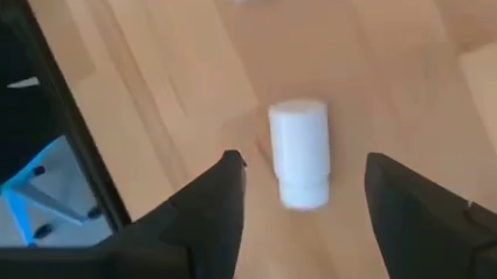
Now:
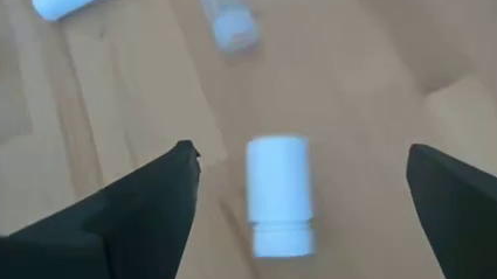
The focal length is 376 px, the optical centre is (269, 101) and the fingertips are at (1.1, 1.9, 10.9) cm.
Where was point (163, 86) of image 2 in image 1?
[192, 34]
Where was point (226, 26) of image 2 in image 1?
out of view
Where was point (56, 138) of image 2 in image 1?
[117, 77]
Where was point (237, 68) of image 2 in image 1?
[258, 13]
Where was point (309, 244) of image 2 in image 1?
[326, 195]
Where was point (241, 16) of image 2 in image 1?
out of view
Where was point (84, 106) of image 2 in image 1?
[130, 50]
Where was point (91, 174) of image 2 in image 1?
[151, 109]
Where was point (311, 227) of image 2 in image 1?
[328, 180]
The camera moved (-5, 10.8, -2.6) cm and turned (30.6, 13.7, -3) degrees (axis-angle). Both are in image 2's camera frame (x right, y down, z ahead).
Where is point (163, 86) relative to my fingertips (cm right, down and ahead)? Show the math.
Same point in image 1: (192, 34)
Lens distortion: small
With the camera's turn undone = (192, 34) rotated by (-30.6, -13.7, 3) degrees = (81, 238)
Shift in y = 238 - 86 = 152 px
Pixels from centre = 238 - 101 = 137 px
Depth = (focal length × move down - pixels from centre × move ahead) / shift = (376 × 10.8 - 137 × (-2.6)) / 152 = (4060.8 - (-356.2)) / 152 = 4417 / 152 = 29.1 cm
Right of the camera = (x - centre x) × depth / focal length = (163 - 269) × 29.1 / 376 = -8.2 cm
Down from the camera = (y - centre y) × depth / focal length = (86 - 101) × 29.1 / 376 = -1.2 cm
Offset = (right, down, depth) - fingertips = (-8.2, -1.2, 29.1) - (1.1, 1.9, 10.9) = (-9.3, -3.1, 18.2) cm
Would the fingertips close on that exact spot? no
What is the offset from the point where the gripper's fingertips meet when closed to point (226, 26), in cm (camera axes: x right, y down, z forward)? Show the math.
Same point in image 1: out of view, so can't triangulate
Depth by eye ≈ 27.8 cm
Right of the camera = (x - centre x) × depth / focal length = (226 - 269) × 27.8 / 376 = -3.2 cm
Down from the camera = (y - centre y) × depth / focal length = (26 - 101) × 27.8 / 376 = -5.5 cm
Offset = (right, down, depth) - fingertips = (-3.2, -5.5, 27.8) - (1.1, 1.9, 10.9) = (-4.3, -7.4, 16.9) cm
Would the fingertips close on that exact spot? no
